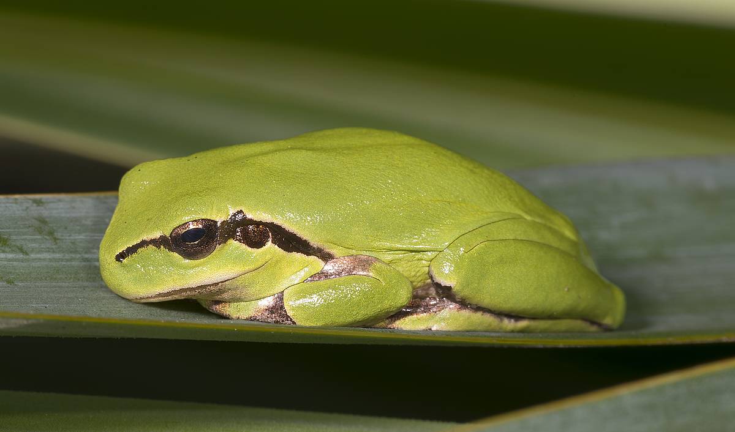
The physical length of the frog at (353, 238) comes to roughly 0.040 m.
